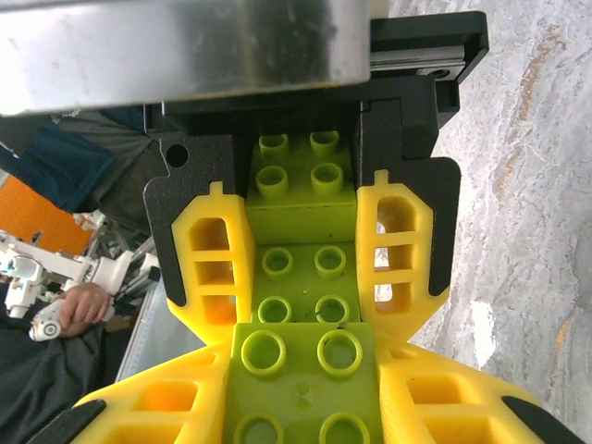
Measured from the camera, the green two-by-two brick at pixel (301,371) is 75 mm away.
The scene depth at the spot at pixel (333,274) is 104 mm.
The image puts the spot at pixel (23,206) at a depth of 2929 mm.
